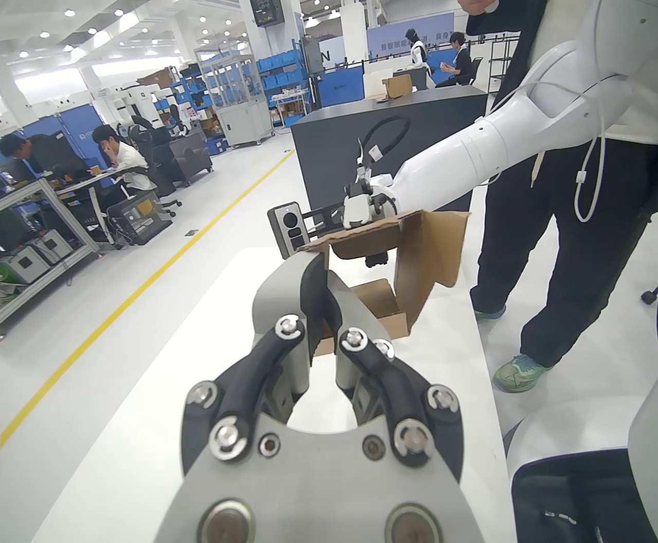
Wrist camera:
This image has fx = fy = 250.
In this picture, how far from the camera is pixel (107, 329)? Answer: 157.9 centimetres
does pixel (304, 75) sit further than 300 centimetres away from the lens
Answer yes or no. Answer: yes
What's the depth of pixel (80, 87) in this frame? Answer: 437.2 centimetres
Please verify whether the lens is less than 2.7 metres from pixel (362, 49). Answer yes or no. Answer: no
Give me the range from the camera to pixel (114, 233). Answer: 248.6 centimetres
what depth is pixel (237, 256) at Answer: 72.2 centimetres
